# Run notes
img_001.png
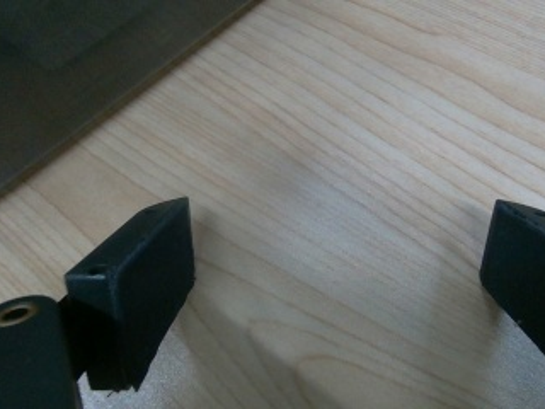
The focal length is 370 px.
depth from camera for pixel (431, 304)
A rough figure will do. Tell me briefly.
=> The scene depth at pixel (431, 304) is 9 cm.
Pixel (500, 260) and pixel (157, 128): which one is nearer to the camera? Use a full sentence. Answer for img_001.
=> In the depth comparison of pixel (500, 260) and pixel (157, 128), the closer one is pixel (500, 260).
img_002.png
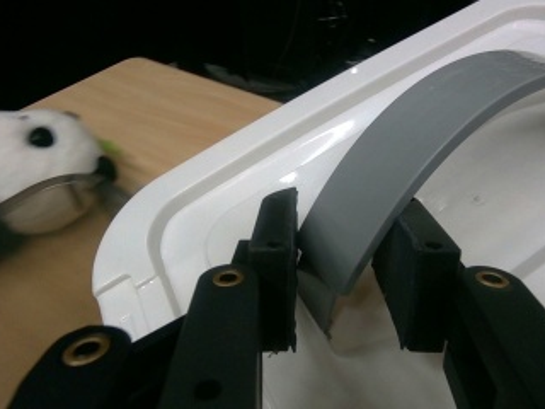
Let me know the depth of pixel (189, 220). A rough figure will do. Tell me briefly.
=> Pixel (189, 220) has a depth from the camera of 13 cm.
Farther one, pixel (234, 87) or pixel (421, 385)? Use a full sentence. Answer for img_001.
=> Between pixel (421, 385) and pixel (234, 87), the one that lies farther from the camera is pixel (234, 87).
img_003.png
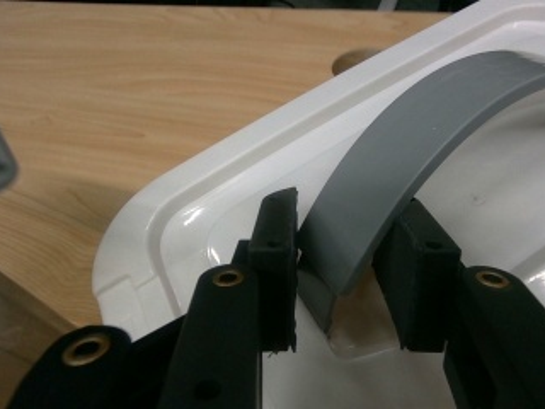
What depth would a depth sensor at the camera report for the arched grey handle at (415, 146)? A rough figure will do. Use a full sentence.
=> The image puts the arched grey handle at (415, 146) at a depth of 8 cm.
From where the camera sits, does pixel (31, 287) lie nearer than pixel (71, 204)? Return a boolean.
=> true
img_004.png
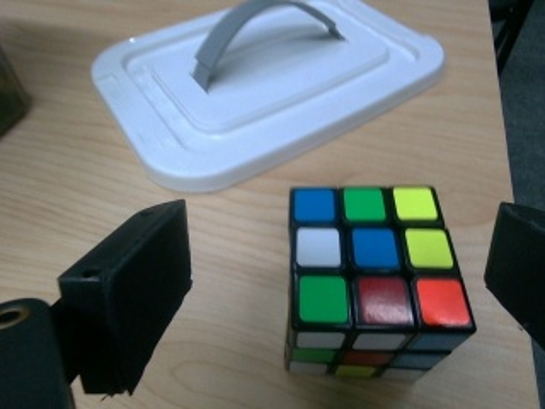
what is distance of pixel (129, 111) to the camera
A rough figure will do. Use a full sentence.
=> As far as I can tell, pixel (129, 111) is 25 cm from the camera.
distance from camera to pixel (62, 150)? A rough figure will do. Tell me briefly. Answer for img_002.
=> The distance from the camera to pixel (62, 150) is 35 cm.
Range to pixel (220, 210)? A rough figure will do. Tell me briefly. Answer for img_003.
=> Pixel (220, 210) sits 13 cm from the camera.
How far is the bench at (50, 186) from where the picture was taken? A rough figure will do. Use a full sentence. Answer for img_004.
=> From where the picture was taken, the bench at (50, 186) is about 22 cm away.
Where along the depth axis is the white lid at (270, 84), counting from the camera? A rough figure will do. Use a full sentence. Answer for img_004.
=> From where the picture was taken, the white lid at (270, 84) is about 26 cm away.
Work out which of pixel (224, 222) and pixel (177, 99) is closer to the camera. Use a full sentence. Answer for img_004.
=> Between pixel (224, 222) and pixel (177, 99), the one closer to the camera is pixel (224, 222).
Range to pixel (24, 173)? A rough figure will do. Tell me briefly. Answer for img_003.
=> The camera sees pixel (24, 173) at a depth of 28 cm.
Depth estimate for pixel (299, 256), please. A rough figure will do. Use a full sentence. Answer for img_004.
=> The distance from the camera to pixel (299, 256) comes out to 12 cm.
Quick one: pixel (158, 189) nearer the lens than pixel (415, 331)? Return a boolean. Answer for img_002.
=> false
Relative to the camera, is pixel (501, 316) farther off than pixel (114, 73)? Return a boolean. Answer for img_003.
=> false
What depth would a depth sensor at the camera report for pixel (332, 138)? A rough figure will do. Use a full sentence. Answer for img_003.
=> The distance from the camera to pixel (332, 138) comes out to 15 cm.
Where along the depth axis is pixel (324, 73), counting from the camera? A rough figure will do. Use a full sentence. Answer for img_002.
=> The estimated depth of pixel (324, 73) from the camera is 178 cm.
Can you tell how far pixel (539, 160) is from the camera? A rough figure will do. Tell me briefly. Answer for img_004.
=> The distance from the camera to pixel (539, 160) is 103 cm.
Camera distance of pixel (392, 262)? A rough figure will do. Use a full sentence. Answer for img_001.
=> As far as I can tell, pixel (392, 262) is 10 cm from the camera.
